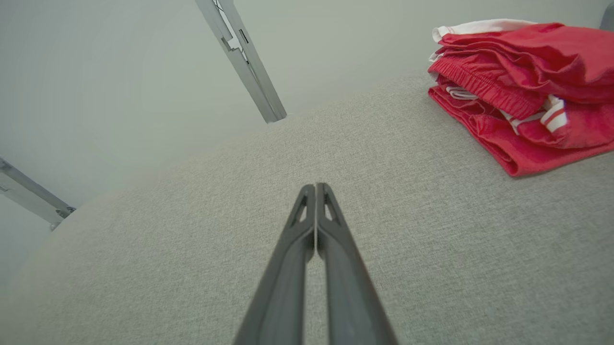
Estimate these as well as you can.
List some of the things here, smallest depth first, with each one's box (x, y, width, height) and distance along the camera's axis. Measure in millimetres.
1. red folded clothing: [429, 23, 185, 97], 182 mm
2. red folded clothing: [429, 85, 185, 91], 188 mm

